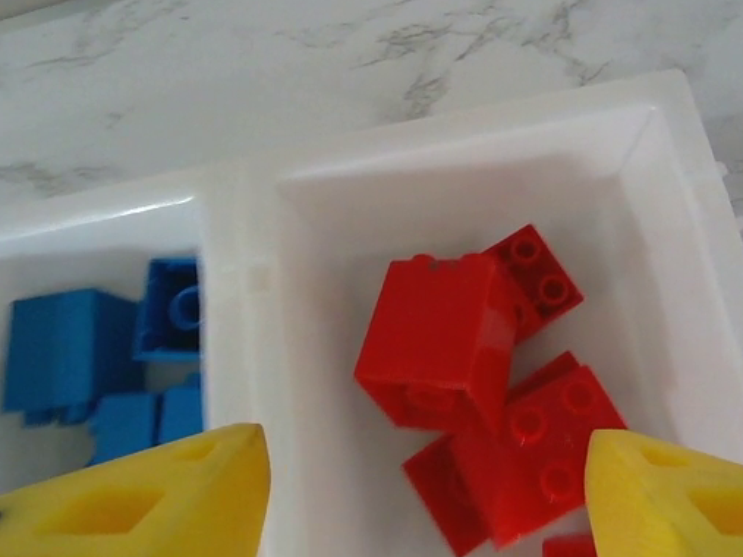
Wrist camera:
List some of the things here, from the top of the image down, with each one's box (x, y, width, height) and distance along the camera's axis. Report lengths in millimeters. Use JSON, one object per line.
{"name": "red toy block", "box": [484, 224, 99, 118], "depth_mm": 187}
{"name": "red toy block", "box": [355, 254, 161, 178], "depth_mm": 150}
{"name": "blue toy block", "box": [133, 258, 68, 103], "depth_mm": 183}
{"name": "blue toy block", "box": [3, 289, 141, 136], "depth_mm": 190}
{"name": "red toy block", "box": [451, 358, 175, 189], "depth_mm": 154}
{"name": "blue toy block", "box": [158, 375, 46, 69], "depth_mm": 181}
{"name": "blue toy block", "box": [91, 393, 67, 72], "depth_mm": 182}

